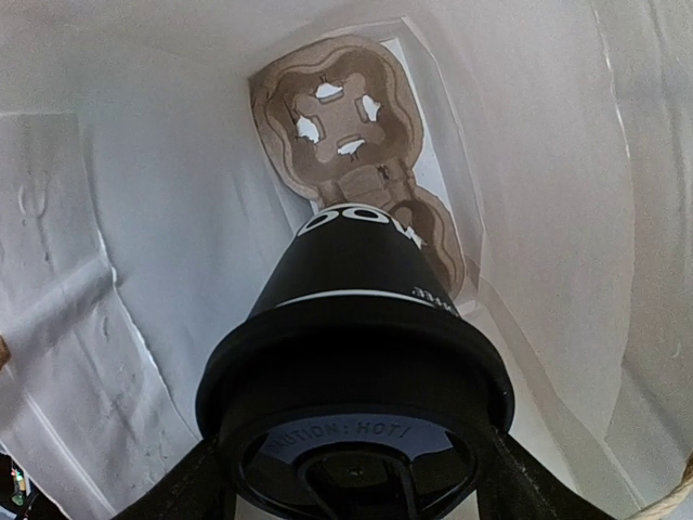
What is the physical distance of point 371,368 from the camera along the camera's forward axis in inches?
2.74

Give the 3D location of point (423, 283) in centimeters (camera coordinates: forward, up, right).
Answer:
(10.4, -0.7, 2.1)

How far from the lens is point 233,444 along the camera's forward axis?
0.232 ft

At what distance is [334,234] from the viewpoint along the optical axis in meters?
0.125

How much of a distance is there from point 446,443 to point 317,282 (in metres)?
0.050

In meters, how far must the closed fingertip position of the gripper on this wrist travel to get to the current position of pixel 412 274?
0.053

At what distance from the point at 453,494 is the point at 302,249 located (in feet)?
0.289

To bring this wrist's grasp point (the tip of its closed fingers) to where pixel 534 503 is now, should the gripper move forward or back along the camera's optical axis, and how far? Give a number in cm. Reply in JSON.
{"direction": "back", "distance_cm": 3.4}

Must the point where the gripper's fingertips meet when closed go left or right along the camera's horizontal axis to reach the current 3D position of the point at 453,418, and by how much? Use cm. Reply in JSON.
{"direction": "right", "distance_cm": 1.8}

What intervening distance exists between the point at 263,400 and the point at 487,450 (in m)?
0.051

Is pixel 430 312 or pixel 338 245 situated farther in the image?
pixel 338 245

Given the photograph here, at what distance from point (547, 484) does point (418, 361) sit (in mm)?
40

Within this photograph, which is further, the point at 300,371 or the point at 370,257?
the point at 370,257

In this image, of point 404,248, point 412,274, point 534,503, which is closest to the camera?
point 534,503

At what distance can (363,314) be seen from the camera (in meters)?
0.074

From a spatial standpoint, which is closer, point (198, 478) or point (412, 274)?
point (198, 478)

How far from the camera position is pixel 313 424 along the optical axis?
0.069 metres

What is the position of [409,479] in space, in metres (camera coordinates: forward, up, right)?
(0.077, -0.054, 0.014)

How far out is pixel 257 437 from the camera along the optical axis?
69mm

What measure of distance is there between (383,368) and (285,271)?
0.050m

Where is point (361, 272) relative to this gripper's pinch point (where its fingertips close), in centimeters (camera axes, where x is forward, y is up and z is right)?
(0.2, 5.1, 0.1)

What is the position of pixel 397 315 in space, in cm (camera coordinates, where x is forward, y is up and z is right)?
(7.5, -1.2, 0.9)

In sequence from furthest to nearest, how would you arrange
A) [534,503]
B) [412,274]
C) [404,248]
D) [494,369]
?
[404,248] > [412,274] > [494,369] > [534,503]

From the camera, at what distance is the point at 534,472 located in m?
0.064

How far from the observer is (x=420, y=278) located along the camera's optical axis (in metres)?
0.107

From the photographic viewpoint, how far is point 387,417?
0.220 feet
